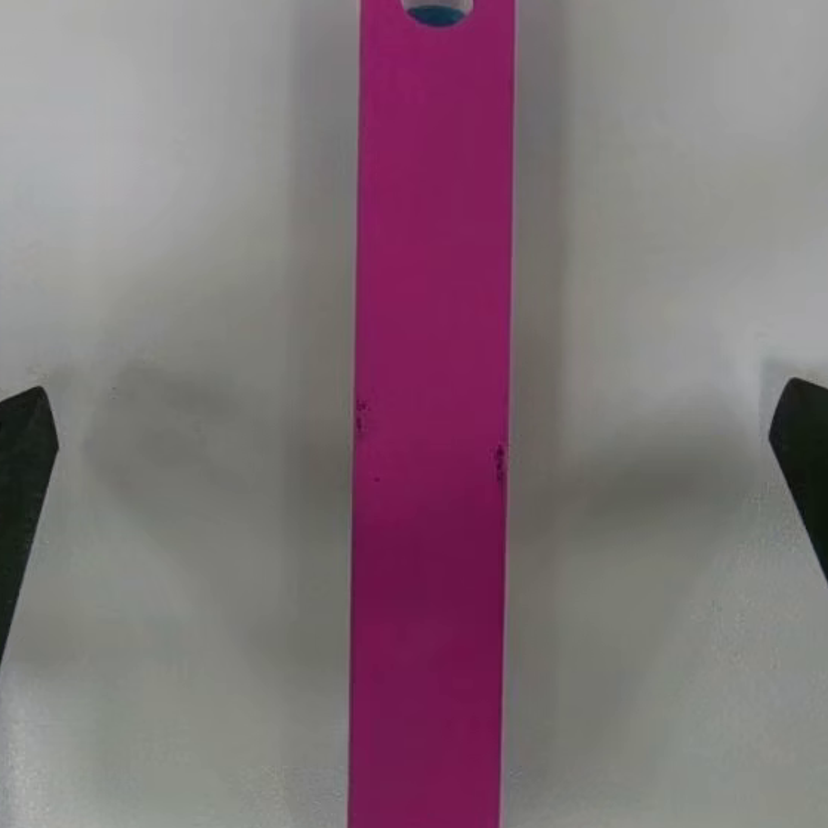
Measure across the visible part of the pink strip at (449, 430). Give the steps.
True size ≈ 1.9 cm
Endpoints: (354, 429), (509, 431)
Size in the image = √((509 - 354)² + (431 - 429)²) = 155 px
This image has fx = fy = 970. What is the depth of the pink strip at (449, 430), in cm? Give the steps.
Depth = focal length · true size / size in the image = 970 · 1.9 / 155 = 11.9 cm
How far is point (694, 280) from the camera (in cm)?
13.0
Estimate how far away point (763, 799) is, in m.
0.130
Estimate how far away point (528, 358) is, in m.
0.131
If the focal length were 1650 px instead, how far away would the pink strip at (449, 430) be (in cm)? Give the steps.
Depth = focal length · true size / size in the image = 1650 · 1.9 / 155 = 20.2 cm
